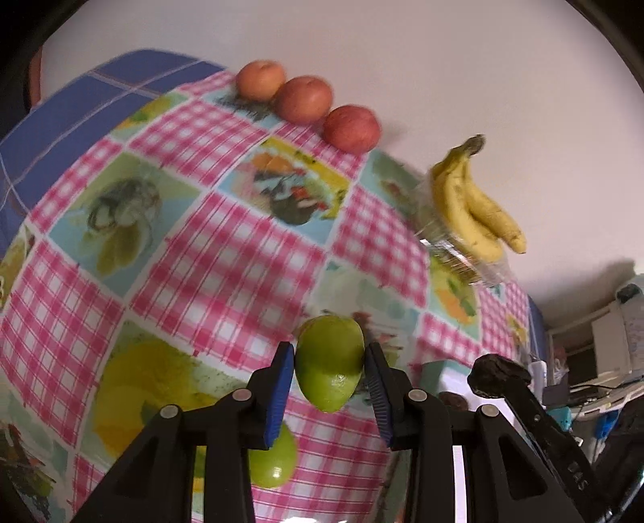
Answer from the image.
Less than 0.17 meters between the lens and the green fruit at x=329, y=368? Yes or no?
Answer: Yes
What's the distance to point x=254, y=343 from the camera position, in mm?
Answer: 162 millimeters
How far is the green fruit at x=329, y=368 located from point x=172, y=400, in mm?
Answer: 106 millimeters
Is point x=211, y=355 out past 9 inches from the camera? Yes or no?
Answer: No
